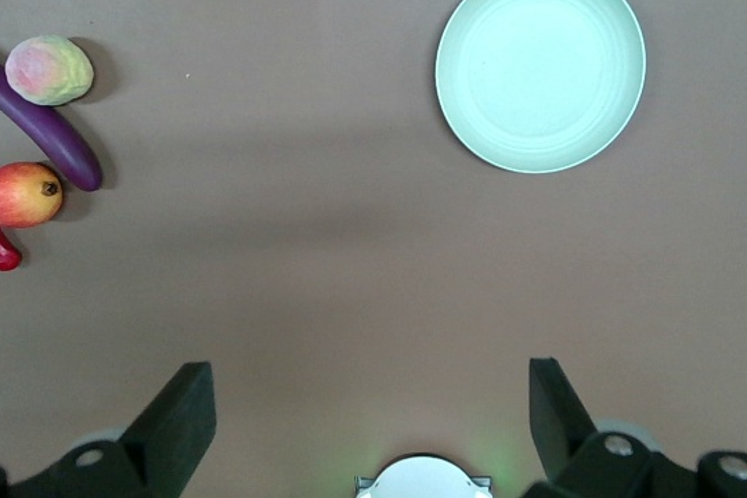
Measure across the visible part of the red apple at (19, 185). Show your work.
True size ≈ 7.5 cm
Opposite edges: (19, 162), (19, 227)
Size in the image = 227 − 162 = 65 px
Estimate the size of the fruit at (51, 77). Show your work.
True size ≈ 7.3 cm
Opposite edges: (38, 38), (60, 105)
Size in the image = √((60 − 38)² + (105 − 38)²) = 71 px
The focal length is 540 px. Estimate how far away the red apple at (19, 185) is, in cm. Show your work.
Distance = focal length × true size ÷ size in the image = 540 × 7.5 ÷ 65 = 62.3 cm
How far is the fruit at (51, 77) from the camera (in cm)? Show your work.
Distance = focal length × true size ÷ size in the image = 540 × 7.3 ÷ 71 = 55.5 cm
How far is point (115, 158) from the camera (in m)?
0.647
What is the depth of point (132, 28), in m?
0.610
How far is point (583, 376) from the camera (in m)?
0.686
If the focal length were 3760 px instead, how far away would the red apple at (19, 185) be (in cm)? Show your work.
Distance = focal length × true size ÷ size in the image = 3760 × 7.5 ÷ 65 = 433.8 cm
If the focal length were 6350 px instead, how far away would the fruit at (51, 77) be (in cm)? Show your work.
Distance = focal length × true size ÷ size in the image = 6350 × 7.3 ÷ 71 = 652.9 cm
